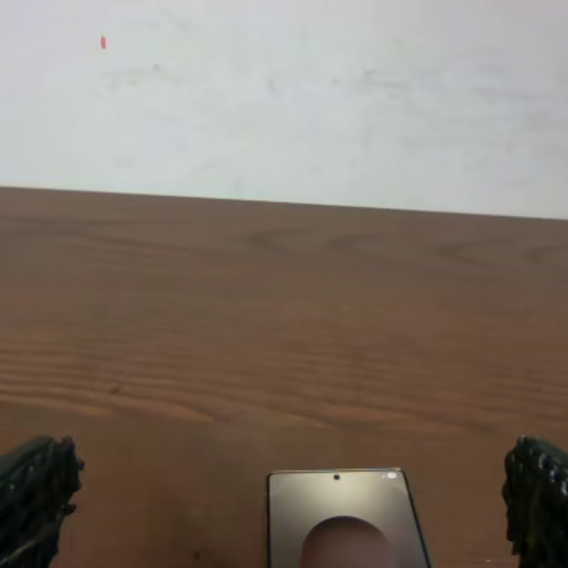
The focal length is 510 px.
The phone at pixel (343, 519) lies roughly 18.2 centimeters from the fingertips.
